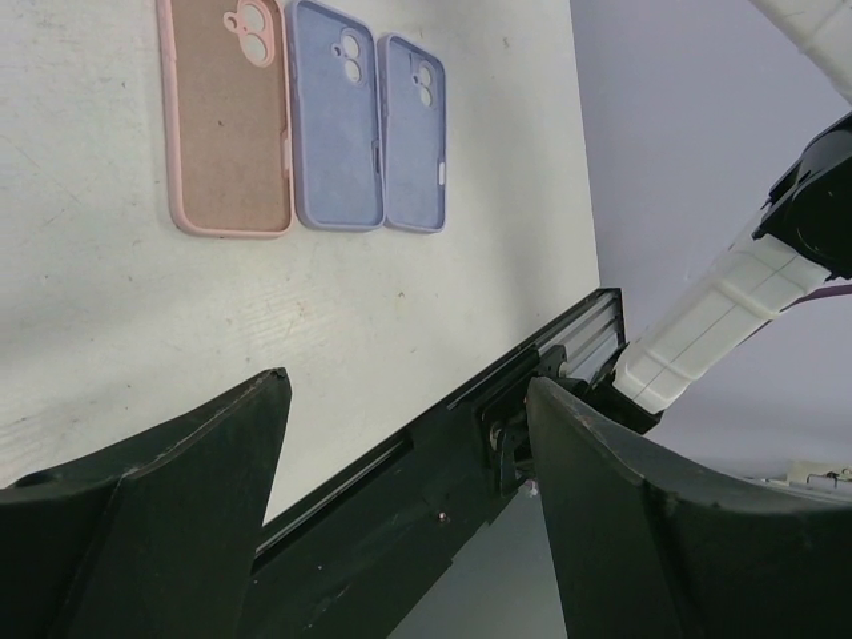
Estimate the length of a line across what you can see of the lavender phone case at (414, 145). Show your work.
Physical size ~ 15.3 cm
Edge pixels: (410, 43), (418, 231)
Apparent size = sqrt((418 - 410)**2 + (231 - 43)**2) = 188 px
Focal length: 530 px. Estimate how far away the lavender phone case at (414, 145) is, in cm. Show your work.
Distance = focal length * physical size / apparent size = 530 * 15.3 / 188 = 43.1 cm
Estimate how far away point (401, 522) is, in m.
0.438
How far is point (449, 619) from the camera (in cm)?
49.7
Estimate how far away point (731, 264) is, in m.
0.377
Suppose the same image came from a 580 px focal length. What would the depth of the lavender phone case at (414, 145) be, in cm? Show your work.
Distance = focal length * physical size / apparent size = 580 * 15.3 / 188 = 47.2 cm
